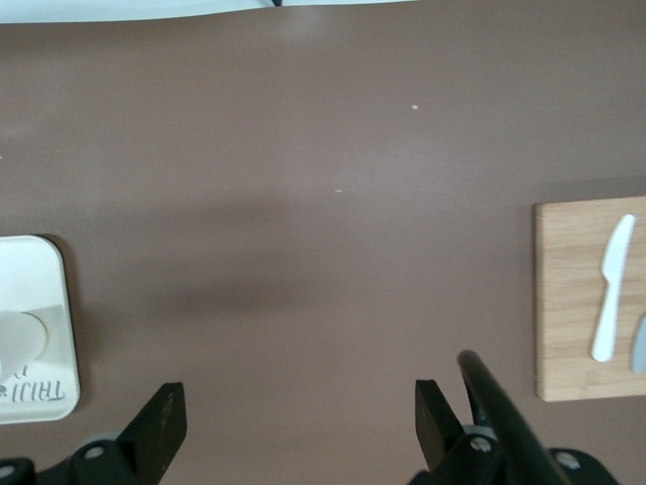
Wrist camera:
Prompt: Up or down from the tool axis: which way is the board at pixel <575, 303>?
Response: Down

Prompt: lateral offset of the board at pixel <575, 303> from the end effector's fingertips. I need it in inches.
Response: Right by 12.0 in

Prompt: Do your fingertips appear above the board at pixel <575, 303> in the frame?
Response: No

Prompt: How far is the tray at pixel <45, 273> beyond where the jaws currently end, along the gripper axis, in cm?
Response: 28.6 cm

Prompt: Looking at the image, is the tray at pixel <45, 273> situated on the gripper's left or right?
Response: Left

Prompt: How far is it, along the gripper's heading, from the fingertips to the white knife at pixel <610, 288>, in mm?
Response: 278 mm

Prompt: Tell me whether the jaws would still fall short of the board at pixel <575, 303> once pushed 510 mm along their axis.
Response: No

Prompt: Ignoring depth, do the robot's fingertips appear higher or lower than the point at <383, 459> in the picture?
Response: Higher

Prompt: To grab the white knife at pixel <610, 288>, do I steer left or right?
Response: Right

